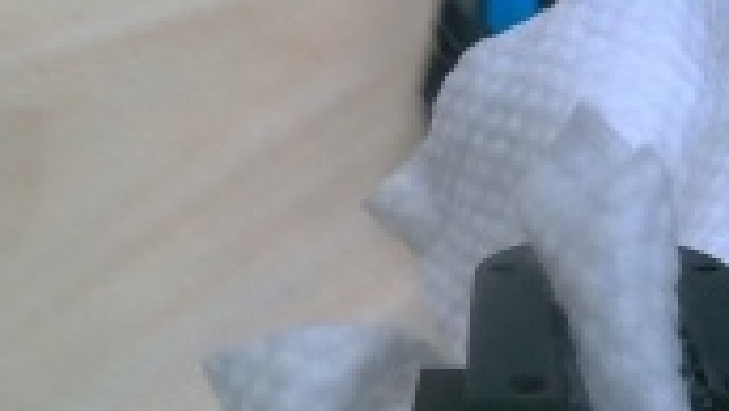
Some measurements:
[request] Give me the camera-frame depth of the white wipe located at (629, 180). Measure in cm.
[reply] 8.8 cm.
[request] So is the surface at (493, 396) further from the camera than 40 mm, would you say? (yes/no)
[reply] Yes.
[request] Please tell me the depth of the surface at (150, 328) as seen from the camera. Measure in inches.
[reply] 6.1 in or so.
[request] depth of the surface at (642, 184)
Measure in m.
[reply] 0.088 m or so.
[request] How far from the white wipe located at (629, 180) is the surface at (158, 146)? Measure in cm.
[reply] About 10.7 cm, straight-line.
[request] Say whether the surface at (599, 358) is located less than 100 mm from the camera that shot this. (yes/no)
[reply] Yes.
